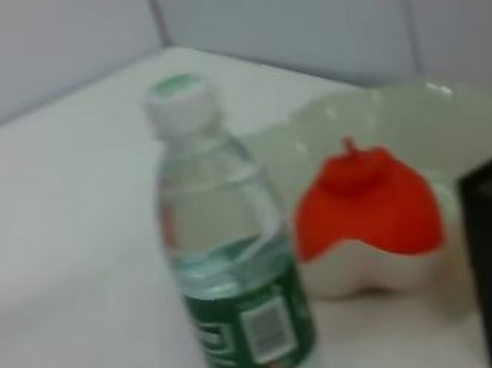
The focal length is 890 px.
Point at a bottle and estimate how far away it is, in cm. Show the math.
Position in the image: (226, 240)
Endpoints: (172, 266), (286, 228)
Apparent size = sqrt((286 - 172)**2 + (266 - 228)**2) = 120 px
True size ~ 5.6 cm
Depth = focal length * true size / apparent size = 890 * 5.6 / 120 = 41.5 cm
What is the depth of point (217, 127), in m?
0.40
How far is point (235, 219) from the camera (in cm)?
40.6
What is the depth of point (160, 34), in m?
1.04
